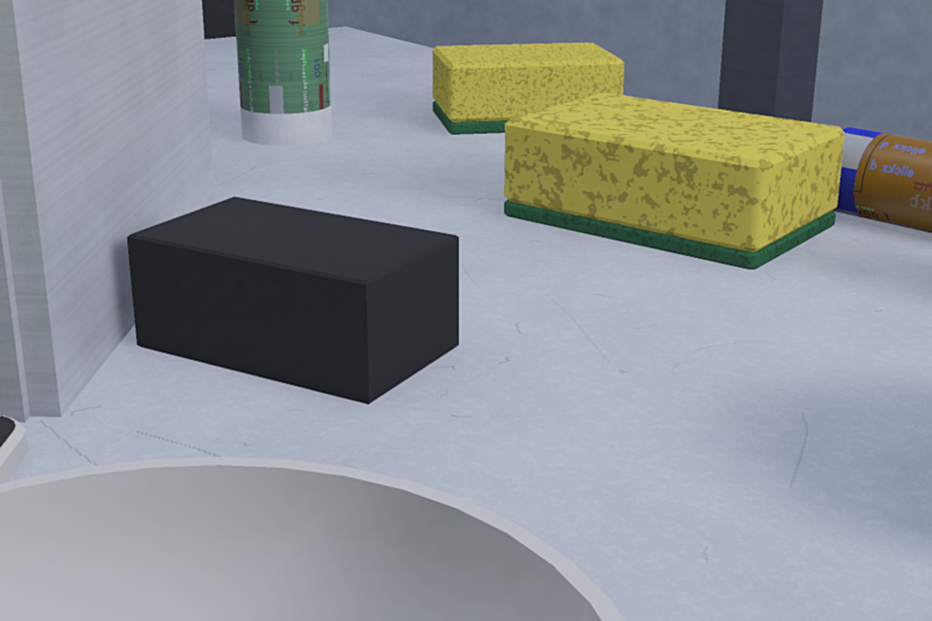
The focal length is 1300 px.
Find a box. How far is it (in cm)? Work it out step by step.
Pixel: (297, 295)
Endpoints: (130, 270), (458, 327)
Span in pixels = sqrt((458 - 130)**2 + (327 - 270)**2) = 333 px
Real span ~ 9.4 cm
Depth = focal length * real span / span in pixels = 1300 * 9.4 / 333 = 36.7 cm
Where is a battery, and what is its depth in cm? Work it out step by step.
Pixel: (886, 179)
Endpoints: (880, 221), (895, 135)
Span in pixels = sqrt((895 - 880)**2 + (221 - 135)**2) = 87 px
Real span ~ 3.2 cm
Depth = focal length * real span / span in pixels = 1300 * 3.2 / 87 = 47.8 cm
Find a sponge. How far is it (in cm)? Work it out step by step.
Pixel: (674, 177)
Endpoints: (505, 156), (836, 204)
Span in pixels = sqrt((836 - 505)**2 + (204 - 156)**2) = 334 px
Real span ~ 12.4 cm
Depth = focal length * real span / span in pixels = 1300 * 12.4 / 334 = 48.3 cm
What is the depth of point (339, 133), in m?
0.633
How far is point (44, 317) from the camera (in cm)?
32.0
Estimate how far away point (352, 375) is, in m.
0.336
